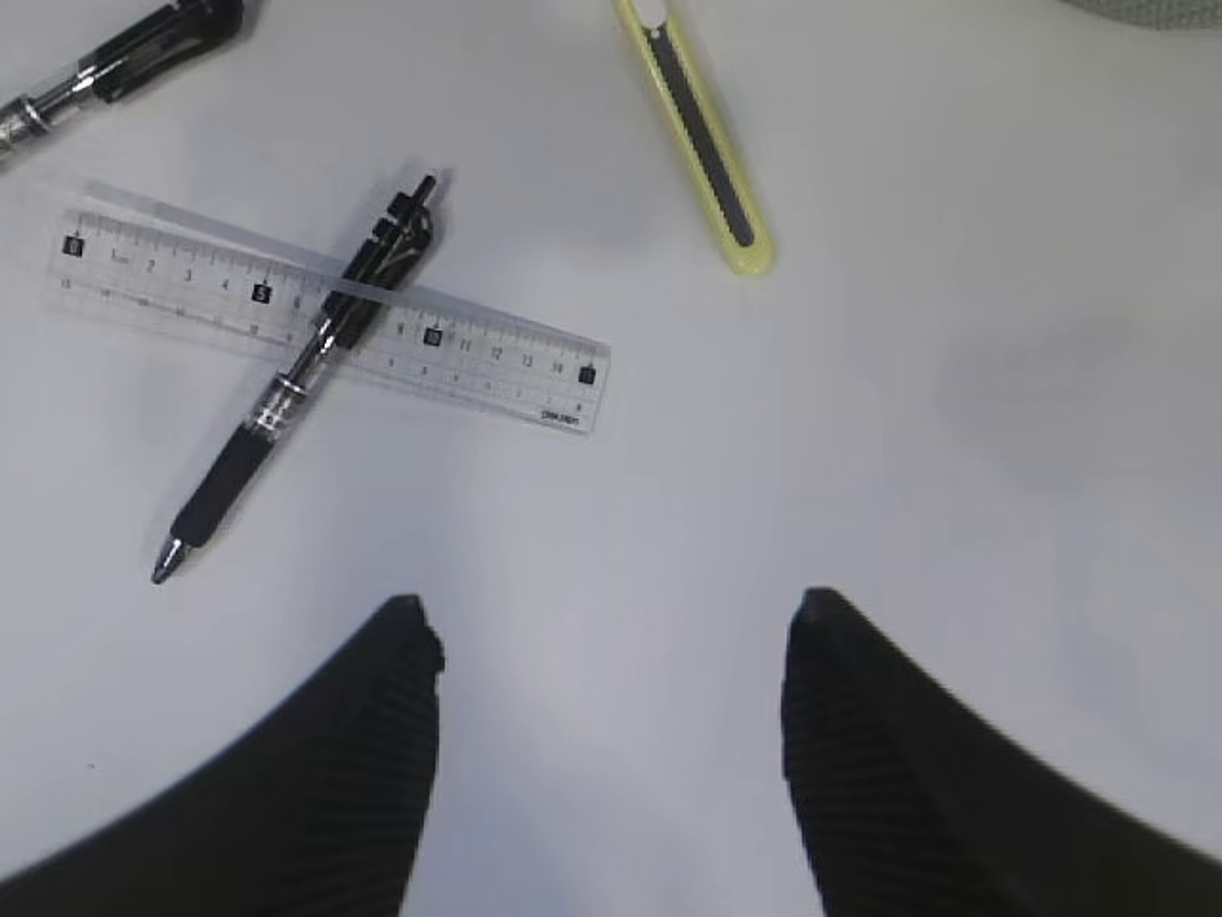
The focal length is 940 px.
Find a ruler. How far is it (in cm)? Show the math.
Position in the image: (128, 272)
Edge pixels: (53, 254), (604, 385)
Size in pixels = √((604 - 53)² + (385 - 254)²) = 566 px
True size ≈ 16.1 cm
Depth = focal length · true size / size in pixels = 940 · 16.1 / 566 = 26.7 cm
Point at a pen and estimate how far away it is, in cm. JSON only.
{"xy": [58, 104], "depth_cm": 27.1}
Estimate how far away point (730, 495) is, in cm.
30.8
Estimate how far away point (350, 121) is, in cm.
28.6
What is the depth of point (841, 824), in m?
0.098
